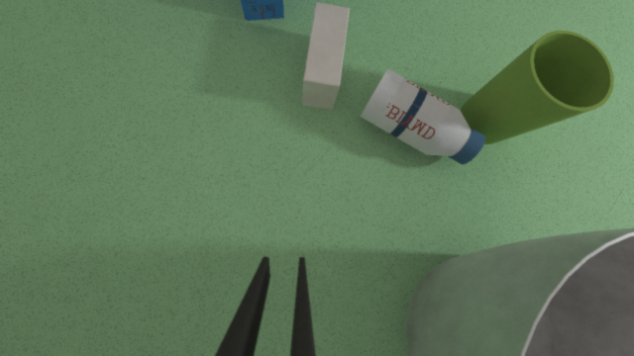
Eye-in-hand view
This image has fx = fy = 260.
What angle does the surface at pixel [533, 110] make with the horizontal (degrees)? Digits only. 87
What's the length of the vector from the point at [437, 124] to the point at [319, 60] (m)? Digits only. 0.107
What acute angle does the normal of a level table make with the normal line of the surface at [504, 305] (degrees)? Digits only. 86
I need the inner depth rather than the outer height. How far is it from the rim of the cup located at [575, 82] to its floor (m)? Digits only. 0.082
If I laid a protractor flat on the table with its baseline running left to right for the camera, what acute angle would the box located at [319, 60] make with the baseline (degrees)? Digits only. 82
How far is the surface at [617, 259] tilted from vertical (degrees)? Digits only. 10
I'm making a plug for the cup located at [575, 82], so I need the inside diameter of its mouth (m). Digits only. 0.056
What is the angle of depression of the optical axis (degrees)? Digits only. 78
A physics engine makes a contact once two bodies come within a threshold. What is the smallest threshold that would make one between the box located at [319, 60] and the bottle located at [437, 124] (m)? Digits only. 0.026
